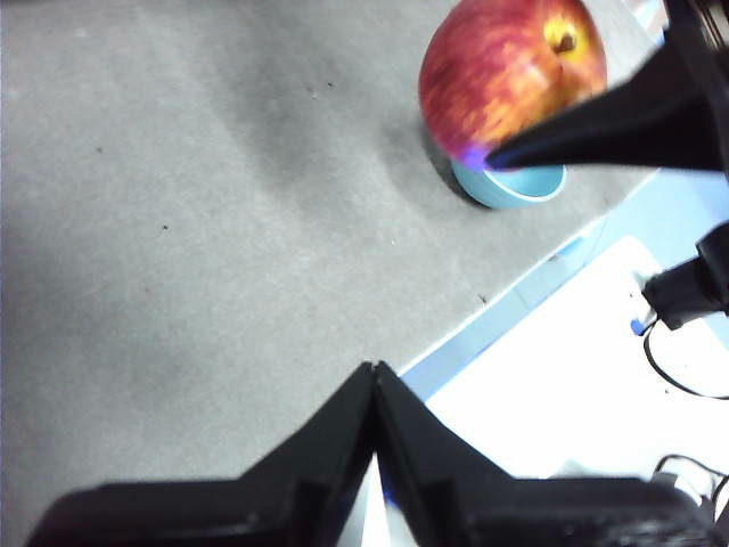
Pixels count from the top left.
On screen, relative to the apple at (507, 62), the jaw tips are lower.
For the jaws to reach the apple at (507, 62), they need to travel 5.4 cm right, 7.8 cm up and 12.3 cm forward.
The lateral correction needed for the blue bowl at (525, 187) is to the right.
